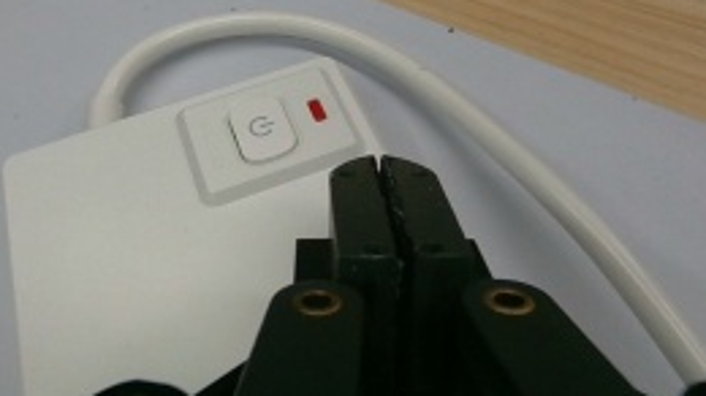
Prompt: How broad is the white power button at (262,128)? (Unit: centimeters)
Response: Around 1.2 centimeters.

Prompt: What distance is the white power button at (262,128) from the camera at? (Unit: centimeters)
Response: Around 13.8 centimeters.

